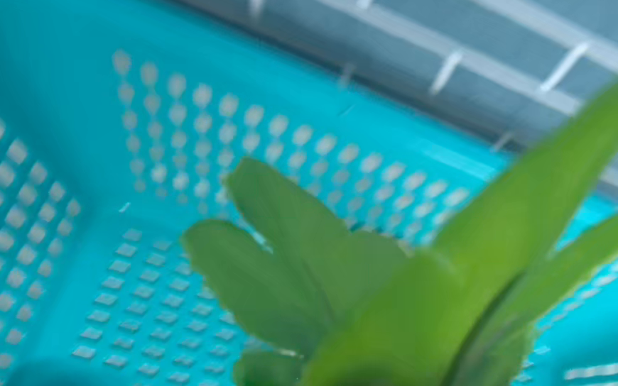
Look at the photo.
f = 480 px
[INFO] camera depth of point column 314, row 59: 14.3 inches
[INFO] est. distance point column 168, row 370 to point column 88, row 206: 3.6 inches
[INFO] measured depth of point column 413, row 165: 8.7 inches
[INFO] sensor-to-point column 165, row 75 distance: 9.0 inches
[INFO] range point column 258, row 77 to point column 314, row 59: 6.0 inches
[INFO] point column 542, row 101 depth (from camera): 12.7 inches
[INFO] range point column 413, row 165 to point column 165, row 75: 4.3 inches
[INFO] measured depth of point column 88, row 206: 11.1 inches
